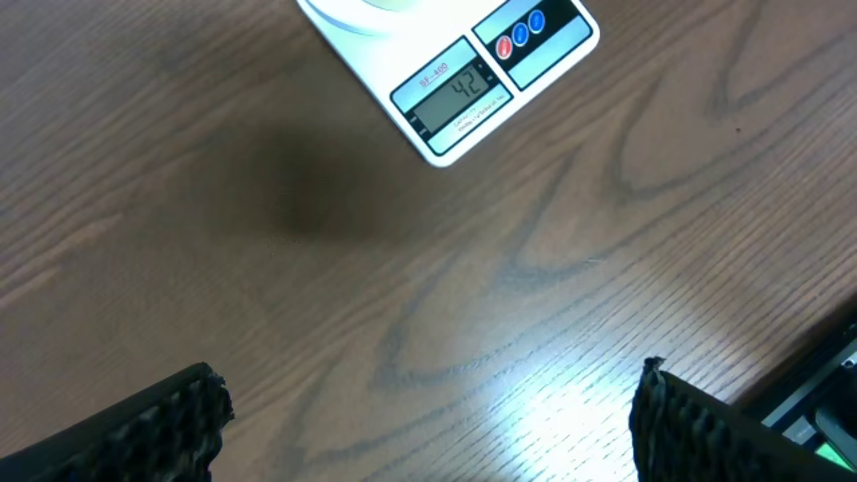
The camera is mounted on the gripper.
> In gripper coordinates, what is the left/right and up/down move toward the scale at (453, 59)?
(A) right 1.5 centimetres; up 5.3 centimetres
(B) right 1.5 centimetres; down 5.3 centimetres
(A) right 1.5 centimetres; up 5.3 centimetres
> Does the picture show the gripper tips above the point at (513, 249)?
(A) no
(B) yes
(A) no
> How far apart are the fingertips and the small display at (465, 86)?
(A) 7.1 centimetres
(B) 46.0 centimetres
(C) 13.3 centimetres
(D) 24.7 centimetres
(D) 24.7 centimetres
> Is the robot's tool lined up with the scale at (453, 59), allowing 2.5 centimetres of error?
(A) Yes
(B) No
(B) No
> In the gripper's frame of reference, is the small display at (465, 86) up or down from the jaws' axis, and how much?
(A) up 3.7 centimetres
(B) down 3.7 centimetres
(A) up 3.7 centimetres
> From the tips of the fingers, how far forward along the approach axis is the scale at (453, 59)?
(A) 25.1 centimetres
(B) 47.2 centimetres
(A) 25.1 centimetres
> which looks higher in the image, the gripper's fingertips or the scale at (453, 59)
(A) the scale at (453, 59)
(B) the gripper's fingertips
(A) the scale at (453, 59)
